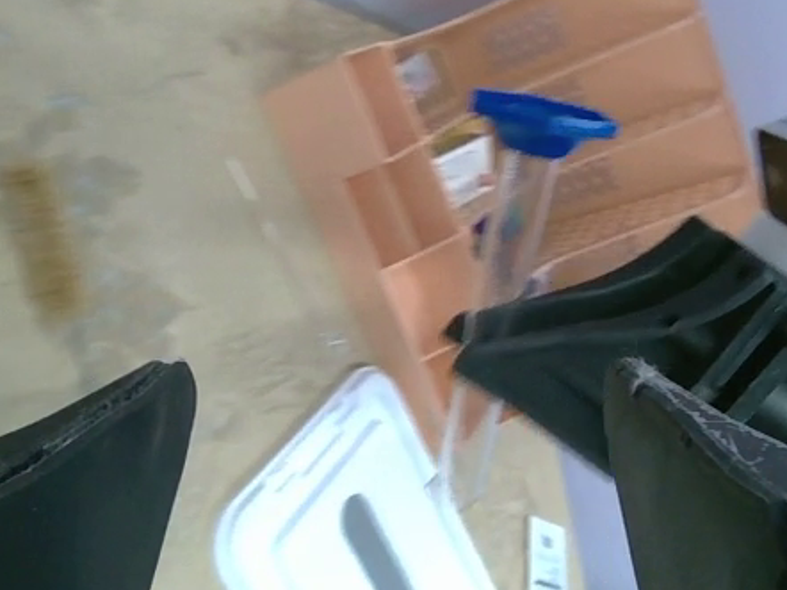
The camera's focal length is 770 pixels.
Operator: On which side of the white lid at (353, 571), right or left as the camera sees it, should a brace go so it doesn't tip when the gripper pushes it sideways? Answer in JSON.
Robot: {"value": "left"}
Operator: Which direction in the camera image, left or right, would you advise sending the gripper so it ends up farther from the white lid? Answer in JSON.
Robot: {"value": "right"}
